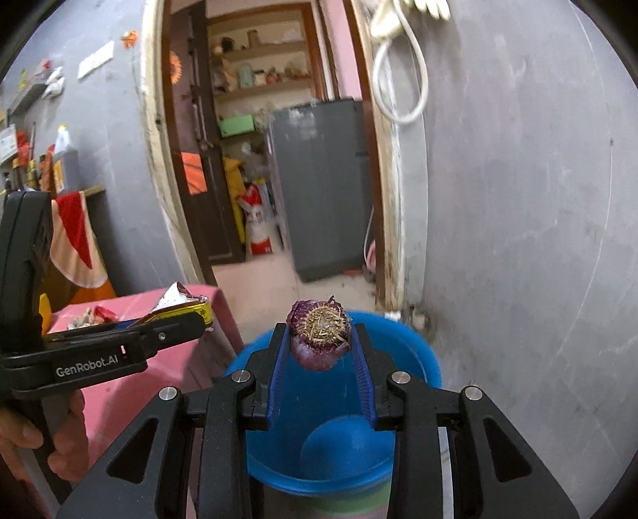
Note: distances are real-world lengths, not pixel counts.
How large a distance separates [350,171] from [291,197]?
0.927 ft

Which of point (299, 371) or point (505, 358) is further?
point (505, 358)

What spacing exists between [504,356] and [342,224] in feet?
2.780

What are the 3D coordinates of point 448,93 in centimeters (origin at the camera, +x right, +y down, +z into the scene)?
(33.3, -43.5, 43.8)

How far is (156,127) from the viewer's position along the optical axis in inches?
19.94

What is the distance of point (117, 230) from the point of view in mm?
587

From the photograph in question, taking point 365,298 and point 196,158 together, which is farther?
point 196,158

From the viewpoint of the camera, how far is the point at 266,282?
1.262 metres

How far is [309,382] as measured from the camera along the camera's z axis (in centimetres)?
38.2

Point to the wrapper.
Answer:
(175, 298)

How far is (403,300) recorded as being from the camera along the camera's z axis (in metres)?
0.880

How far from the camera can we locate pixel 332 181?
1005 mm

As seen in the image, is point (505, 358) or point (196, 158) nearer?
point (505, 358)

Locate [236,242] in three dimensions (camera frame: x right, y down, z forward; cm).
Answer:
(-51.0, -15.1, 149.8)

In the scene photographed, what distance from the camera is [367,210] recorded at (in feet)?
3.574

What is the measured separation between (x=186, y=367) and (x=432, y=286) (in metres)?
0.783

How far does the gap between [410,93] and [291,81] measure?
4.356ft

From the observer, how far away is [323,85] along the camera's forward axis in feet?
4.673
